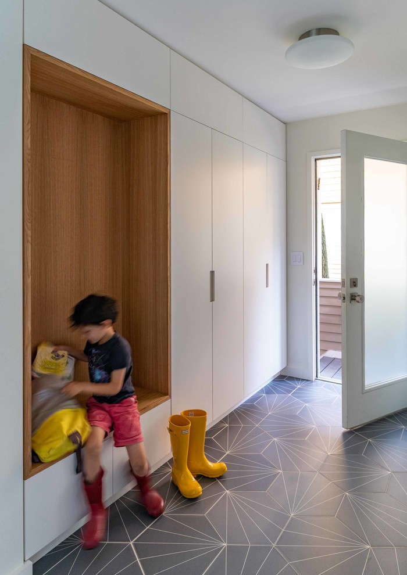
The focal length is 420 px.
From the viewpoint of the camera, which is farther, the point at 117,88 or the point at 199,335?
the point at 199,335

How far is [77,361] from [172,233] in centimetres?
91

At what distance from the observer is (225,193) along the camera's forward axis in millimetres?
3010

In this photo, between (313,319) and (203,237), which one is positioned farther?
(313,319)

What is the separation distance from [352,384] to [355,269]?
0.82 metres

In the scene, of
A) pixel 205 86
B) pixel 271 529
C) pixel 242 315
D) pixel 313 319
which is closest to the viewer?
pixel 271 529

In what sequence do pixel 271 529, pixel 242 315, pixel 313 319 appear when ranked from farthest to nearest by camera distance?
pixel 313 319 → pixel 242 315 → pixel 271 529

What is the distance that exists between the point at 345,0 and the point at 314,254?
7.70 feet

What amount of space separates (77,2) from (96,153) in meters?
0.76

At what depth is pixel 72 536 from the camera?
1.89 m

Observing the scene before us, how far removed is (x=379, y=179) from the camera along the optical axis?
3121 millimetres

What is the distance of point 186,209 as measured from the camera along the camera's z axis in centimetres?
258

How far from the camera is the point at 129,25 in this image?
7.00 ft

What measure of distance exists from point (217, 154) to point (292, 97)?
3.14 ft

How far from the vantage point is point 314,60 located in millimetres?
2412

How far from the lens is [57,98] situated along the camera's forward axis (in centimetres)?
214

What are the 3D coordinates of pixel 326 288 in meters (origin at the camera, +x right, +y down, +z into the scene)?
(1.57, 0.01, 5.36)

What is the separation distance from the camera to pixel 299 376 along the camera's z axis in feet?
13.6

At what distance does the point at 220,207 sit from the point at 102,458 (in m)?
1.77

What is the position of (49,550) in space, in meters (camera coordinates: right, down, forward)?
(-0.66, 1.13, 1.80)

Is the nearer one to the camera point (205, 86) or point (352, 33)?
point (352, 33)

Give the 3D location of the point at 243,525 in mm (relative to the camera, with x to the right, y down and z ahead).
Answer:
(186, 1118, 1968)

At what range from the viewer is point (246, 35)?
2.34m
